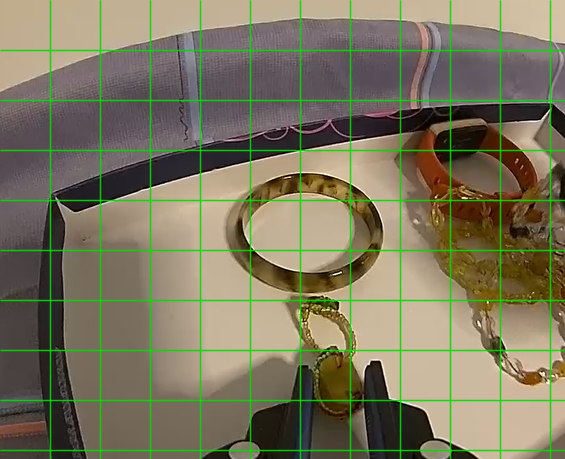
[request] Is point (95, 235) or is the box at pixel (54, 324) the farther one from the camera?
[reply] point (95, 235)
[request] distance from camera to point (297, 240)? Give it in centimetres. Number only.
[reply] 16.7
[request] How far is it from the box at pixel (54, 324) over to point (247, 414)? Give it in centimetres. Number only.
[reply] 7.3
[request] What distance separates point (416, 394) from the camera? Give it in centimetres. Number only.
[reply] 12.3
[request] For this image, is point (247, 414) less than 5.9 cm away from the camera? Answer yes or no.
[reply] no
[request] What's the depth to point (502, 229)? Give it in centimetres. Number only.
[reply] 16.6
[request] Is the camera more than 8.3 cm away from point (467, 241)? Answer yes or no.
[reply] yes
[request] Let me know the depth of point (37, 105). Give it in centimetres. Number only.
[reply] 19.9
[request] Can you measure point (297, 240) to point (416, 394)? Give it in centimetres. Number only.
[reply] 7.9
